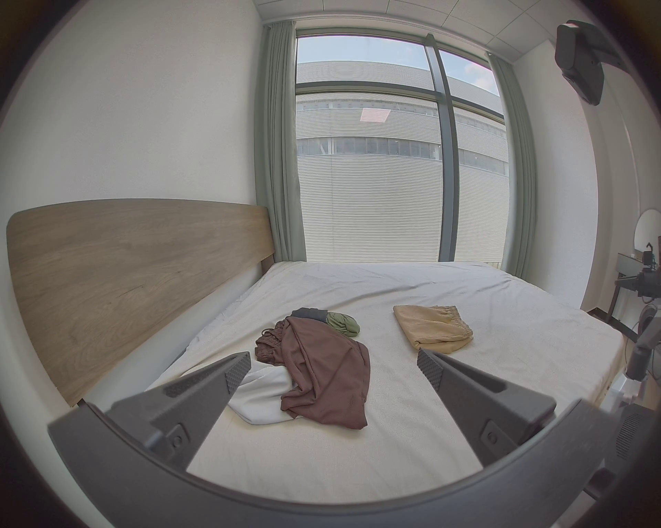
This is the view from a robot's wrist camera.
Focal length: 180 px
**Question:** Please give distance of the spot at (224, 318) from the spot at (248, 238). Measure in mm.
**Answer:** 562

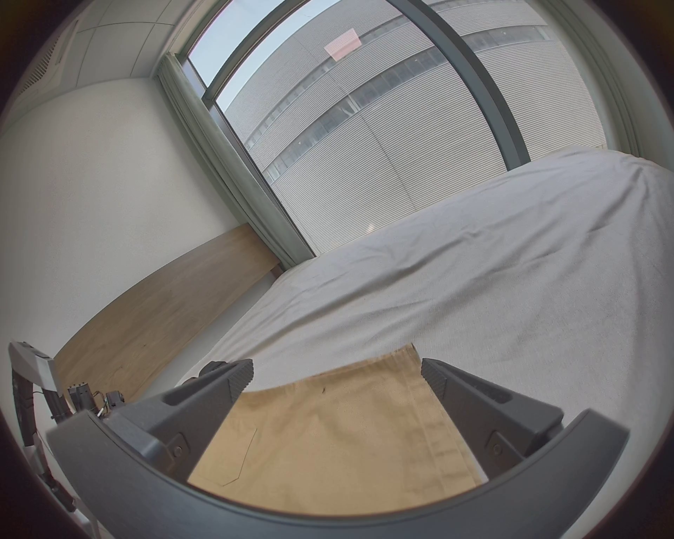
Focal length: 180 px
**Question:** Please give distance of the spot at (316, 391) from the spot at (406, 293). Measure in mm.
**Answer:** 238

